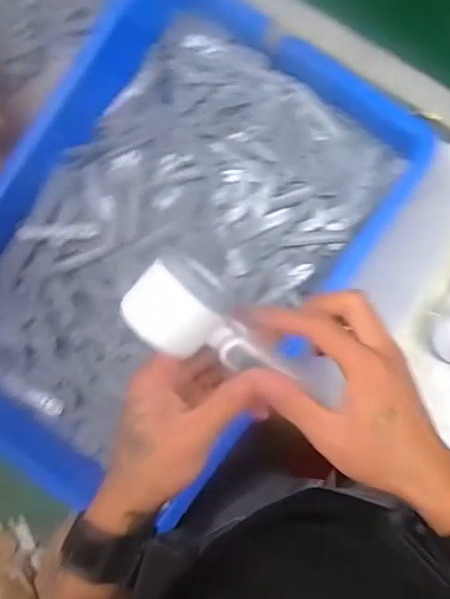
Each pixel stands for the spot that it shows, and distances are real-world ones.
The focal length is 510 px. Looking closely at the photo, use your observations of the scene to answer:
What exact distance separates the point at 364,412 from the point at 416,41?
80.7 cm

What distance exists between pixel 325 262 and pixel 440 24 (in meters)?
0.515

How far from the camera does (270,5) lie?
0.717 meters

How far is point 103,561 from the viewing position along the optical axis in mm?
363

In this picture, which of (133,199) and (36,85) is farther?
(36,85)

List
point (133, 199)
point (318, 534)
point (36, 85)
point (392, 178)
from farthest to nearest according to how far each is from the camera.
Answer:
point (36, 85) > point (133, 199) > point (392, 178) > point (318, 534)

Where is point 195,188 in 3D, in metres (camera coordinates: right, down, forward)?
(-0.026, -0.134, 0.669)

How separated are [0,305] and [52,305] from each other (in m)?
0.076

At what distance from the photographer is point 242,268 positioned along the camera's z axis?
64.8cm

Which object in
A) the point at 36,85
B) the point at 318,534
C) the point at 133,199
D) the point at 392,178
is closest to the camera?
the point at 318,534

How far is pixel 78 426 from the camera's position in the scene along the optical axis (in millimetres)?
724

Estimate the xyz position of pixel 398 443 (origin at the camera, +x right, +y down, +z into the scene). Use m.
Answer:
(0.111, 0.091, 0.304)

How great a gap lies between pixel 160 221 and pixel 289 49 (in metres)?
0.253

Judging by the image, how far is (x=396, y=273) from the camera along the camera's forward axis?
24.77 inches

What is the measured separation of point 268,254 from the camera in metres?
0.650

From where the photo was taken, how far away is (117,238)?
27.31 inches

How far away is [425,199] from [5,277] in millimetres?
528

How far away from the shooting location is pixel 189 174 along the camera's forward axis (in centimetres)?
67.2

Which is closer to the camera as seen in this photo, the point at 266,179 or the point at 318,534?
the point at 318,534

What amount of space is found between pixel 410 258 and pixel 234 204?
23.0 cm

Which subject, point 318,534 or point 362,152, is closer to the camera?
point 318,534

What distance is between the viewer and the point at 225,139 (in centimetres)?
67.1

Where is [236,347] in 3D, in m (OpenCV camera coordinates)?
(0.012, 0.034, 0.356)
